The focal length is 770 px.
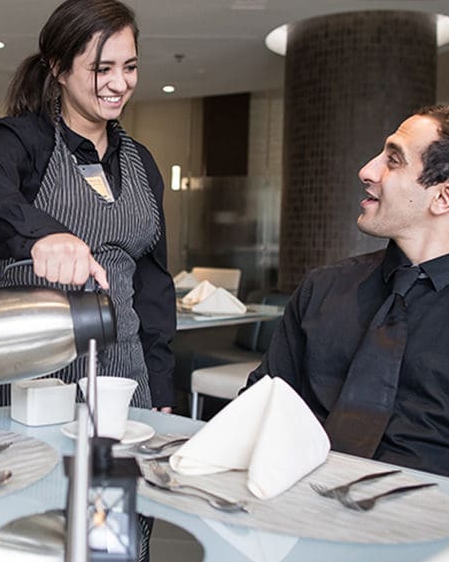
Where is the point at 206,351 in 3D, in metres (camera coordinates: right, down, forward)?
(-0.10, 0.41, 4.47)

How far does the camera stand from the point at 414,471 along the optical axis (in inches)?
41.5

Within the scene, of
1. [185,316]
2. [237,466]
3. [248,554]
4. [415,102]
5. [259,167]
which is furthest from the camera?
[259,167]

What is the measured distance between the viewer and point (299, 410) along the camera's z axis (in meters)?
1.03

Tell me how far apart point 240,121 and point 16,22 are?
435 cm

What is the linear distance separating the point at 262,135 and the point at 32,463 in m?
10.0

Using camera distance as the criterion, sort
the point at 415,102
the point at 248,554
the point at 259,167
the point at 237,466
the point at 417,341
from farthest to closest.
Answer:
the point at 259,167, the point at 415,102, the point at 417,341, the point at 237,466, the point at 248,554

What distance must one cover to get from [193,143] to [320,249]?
189 inches

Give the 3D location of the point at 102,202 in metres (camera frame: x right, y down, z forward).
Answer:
(-0.25, -0.16, 1.56)

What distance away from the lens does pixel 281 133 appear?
10.6 metres

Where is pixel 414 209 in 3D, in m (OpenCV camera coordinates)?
(0.39, -0.15, 1.57)

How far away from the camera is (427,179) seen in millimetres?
1574

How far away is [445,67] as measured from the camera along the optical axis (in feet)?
29.5

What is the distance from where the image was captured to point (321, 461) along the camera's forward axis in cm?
104

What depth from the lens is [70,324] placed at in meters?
0.86

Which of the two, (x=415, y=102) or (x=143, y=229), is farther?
(x=415, y=102)

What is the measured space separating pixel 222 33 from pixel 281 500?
6.83 m

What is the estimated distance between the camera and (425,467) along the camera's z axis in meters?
1.33

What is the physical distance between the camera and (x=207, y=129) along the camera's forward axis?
11.1 meters

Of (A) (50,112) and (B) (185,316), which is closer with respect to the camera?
(A) (50,112)

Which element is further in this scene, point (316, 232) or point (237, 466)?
point (316, 232)

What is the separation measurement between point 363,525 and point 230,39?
23.2ft

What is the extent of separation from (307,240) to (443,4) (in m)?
2.30
